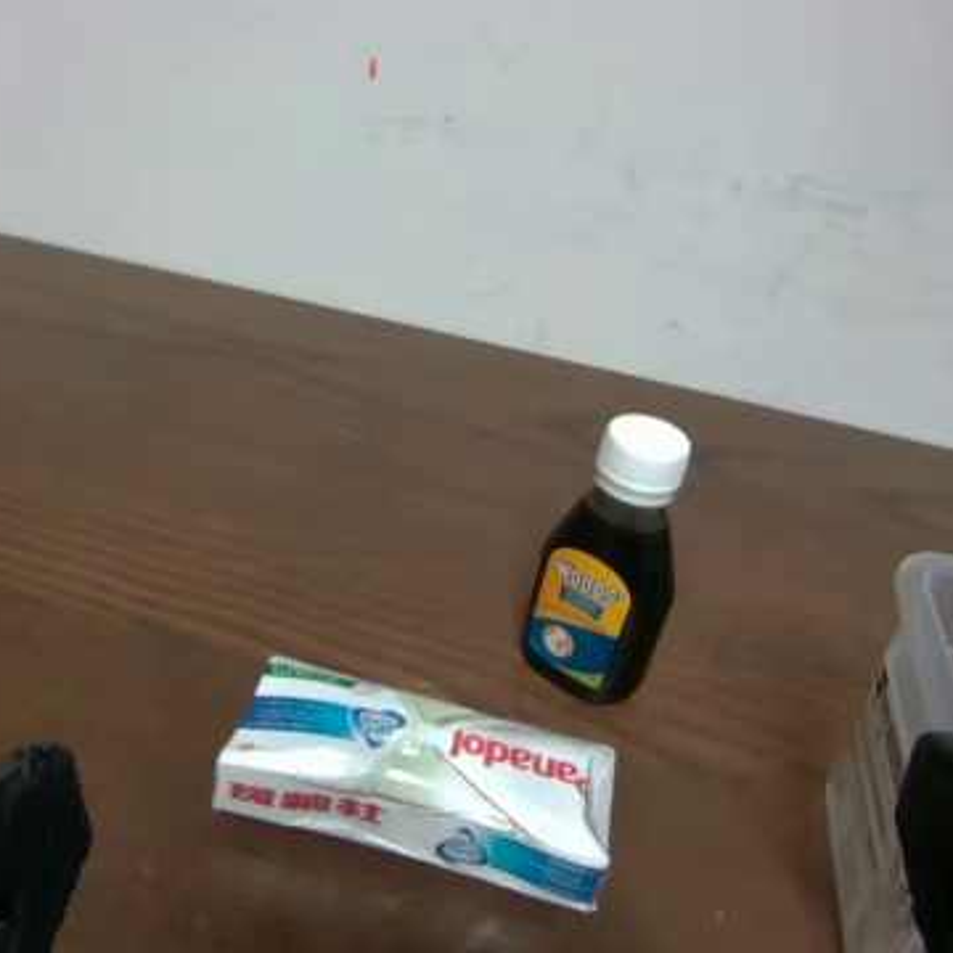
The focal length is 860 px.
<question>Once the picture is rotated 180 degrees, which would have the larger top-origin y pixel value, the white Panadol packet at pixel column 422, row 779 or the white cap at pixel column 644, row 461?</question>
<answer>the white cap</answer>
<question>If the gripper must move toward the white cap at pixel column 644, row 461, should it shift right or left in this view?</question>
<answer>right</answer>
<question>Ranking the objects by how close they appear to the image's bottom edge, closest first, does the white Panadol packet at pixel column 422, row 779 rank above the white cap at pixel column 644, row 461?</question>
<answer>yes</answer>
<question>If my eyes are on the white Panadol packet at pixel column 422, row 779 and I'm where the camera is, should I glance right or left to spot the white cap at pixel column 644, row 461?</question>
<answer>right</answer>
